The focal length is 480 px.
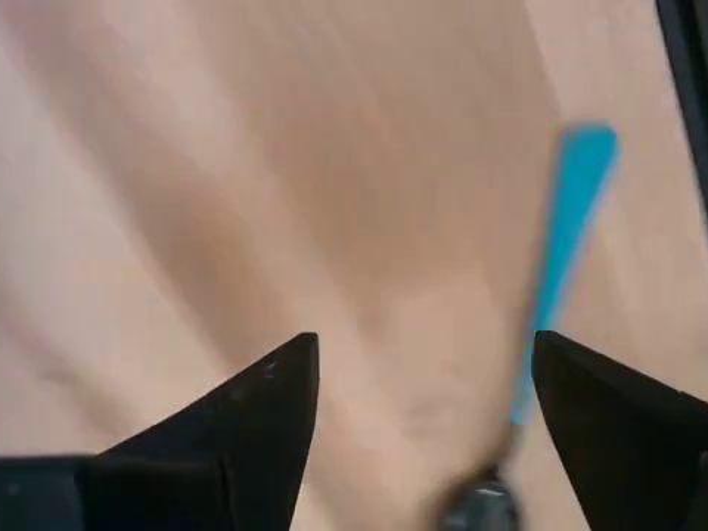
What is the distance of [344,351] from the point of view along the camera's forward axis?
0.579 feet

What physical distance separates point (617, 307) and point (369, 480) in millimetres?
123

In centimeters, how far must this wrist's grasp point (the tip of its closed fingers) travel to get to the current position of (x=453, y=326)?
7.5

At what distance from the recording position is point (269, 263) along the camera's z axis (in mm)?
165

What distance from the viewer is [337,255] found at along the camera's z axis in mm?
168

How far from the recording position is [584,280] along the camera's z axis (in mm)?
184

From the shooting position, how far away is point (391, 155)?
0.163 meters

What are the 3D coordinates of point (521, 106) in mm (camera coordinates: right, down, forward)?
(59, -56, 164)

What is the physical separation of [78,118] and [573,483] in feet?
0.529

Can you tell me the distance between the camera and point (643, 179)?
17.7cm

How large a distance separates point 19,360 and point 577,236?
201 mm

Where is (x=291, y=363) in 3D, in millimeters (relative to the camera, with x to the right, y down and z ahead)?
(-11, 17, 84)

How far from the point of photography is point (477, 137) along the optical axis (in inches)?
6.49

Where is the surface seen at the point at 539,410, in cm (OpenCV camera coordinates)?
(7.8, 6.1, 19.5)

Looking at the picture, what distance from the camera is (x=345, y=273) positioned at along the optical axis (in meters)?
0.170

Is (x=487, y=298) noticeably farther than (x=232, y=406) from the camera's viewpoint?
Yes

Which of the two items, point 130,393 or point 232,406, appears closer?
point 232,406

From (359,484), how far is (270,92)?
0.150 m

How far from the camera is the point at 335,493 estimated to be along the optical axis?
0.624ft

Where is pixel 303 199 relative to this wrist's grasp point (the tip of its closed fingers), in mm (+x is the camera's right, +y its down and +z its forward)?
(-34, -42, 53)

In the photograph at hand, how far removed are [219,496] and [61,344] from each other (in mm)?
134

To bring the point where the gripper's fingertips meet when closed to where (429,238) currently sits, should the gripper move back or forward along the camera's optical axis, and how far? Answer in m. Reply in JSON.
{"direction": "forward", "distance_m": 0.063}

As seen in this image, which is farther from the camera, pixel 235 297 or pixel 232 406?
pixel 235 297

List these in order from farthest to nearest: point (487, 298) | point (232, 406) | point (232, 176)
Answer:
point (487, 298)
point (232, 176)
point (232, 406)

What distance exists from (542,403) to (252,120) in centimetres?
11.8

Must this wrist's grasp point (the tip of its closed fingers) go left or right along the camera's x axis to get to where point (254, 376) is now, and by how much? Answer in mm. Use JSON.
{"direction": "left", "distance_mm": 33}

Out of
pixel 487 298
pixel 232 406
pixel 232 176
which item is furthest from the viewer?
pixel 487 298
